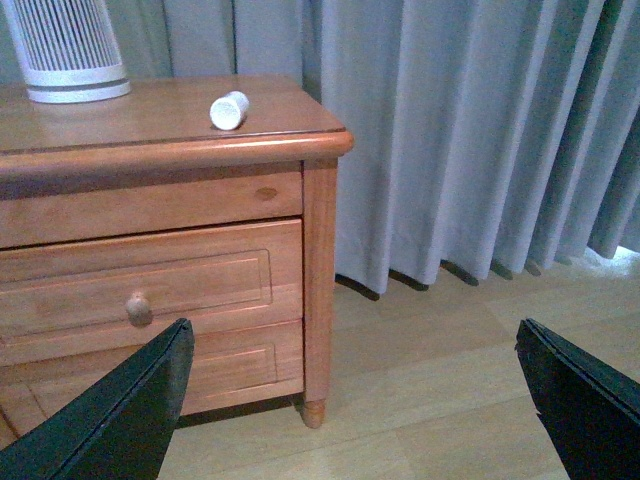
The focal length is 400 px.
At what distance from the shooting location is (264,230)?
44.4 centimetres

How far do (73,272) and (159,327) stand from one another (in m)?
0.12

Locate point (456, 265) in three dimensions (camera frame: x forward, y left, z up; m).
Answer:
(1.016, -0.348, -0.053)

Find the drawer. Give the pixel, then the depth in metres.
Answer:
[151,290], 0.448 metres

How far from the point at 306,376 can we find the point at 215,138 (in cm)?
37.4

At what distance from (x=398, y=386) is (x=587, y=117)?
67.7 centimetres

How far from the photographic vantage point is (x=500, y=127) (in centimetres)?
81.8

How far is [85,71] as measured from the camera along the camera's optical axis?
51.4cm

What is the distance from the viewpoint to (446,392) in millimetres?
740

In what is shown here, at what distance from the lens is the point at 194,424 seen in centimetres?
67.6

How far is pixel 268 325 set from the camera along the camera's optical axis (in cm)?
52.0

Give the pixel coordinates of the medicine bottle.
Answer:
(229, 111)

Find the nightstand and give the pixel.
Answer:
(151,136)

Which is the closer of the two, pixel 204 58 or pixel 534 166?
pixel 204 58

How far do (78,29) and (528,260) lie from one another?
108.3 cm

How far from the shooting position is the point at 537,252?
101.1 cm

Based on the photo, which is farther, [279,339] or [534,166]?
[534,166]

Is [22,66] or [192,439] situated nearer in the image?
[22,66]

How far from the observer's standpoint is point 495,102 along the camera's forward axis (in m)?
0.80

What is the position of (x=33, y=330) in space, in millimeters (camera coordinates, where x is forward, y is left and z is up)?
(438, 319, -95)
